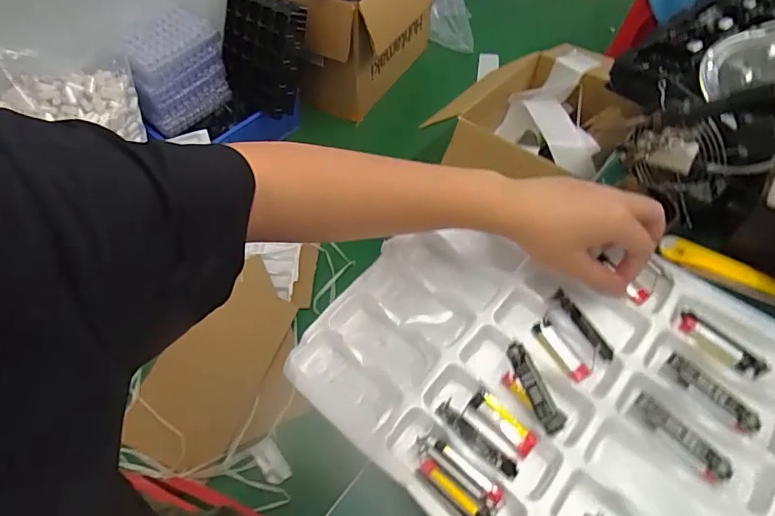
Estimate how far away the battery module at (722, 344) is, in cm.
40.9
